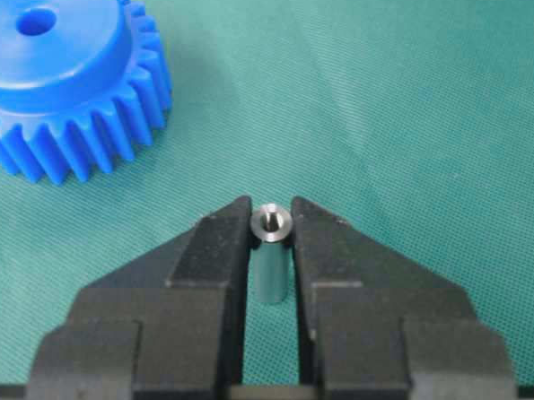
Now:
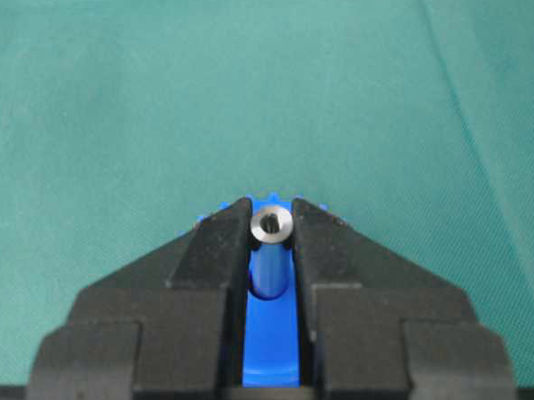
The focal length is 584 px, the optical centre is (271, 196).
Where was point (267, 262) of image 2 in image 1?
moved
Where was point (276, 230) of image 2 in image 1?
moved
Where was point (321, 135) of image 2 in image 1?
out of view
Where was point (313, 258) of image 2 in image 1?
on the gripper
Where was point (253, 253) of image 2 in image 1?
moved
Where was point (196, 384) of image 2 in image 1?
on the gripper
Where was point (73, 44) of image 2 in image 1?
out of view
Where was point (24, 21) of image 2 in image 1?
out of view
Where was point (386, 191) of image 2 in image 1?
out of view
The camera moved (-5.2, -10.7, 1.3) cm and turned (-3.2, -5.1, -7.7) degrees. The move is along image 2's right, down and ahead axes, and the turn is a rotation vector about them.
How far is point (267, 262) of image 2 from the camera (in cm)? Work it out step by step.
Same point in image 1: it moved, so can't triangulate
Depth by eye ≈ 14.9 cm
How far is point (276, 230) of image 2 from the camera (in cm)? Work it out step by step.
Same point in image 1: it moved, so can't triangulate
Depth by eye ≈ 14.8 cm
